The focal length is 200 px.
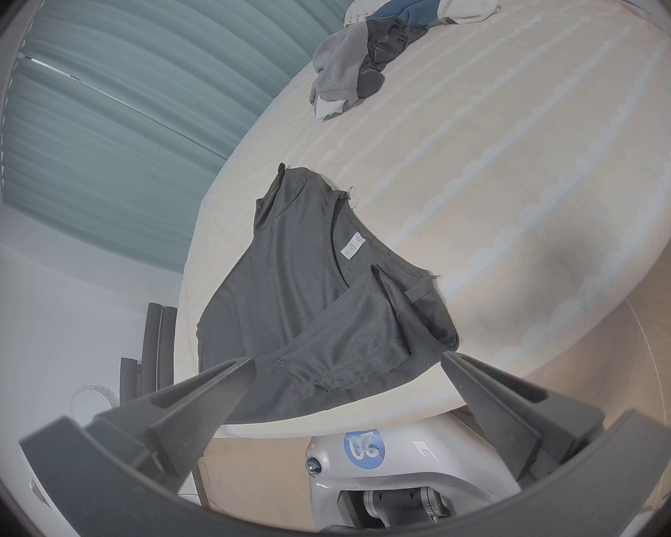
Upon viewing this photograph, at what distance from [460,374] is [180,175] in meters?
2.109

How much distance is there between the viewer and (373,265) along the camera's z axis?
221mm

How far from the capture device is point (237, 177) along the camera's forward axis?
799 mm

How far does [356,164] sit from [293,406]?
1.157 ft

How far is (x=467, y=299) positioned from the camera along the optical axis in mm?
152

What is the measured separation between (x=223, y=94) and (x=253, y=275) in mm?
1505

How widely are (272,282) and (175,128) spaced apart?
1706 millimetres

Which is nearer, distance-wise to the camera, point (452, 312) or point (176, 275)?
point (452, 312)

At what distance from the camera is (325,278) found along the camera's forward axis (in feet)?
0.855

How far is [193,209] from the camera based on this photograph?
67.93 inches

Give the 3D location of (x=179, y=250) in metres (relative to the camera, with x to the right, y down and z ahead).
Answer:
(-1.874, -0.187, 2.108)

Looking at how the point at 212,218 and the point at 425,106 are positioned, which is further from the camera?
the point at 212,218

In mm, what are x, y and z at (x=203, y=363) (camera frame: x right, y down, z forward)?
(-360, 261, 476)

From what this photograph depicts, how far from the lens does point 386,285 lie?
19.3cm

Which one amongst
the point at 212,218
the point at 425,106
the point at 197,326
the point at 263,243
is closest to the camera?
the point at 425,106

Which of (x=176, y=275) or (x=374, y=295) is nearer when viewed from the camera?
(x=374, y=295)

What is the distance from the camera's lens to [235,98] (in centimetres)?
107.8

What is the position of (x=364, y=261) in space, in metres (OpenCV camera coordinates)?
(0.034, -0.008, 0.231)

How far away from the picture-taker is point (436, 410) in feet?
0.519

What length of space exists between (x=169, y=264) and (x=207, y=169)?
152.2 cm

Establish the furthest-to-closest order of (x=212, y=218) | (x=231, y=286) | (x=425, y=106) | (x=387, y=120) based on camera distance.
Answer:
(x=212, y=218)
(x=231, y=286)
(x=387, y=120)
(x=425, y=106)

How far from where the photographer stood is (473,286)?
0.494ft

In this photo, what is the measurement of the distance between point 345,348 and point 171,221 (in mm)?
2381
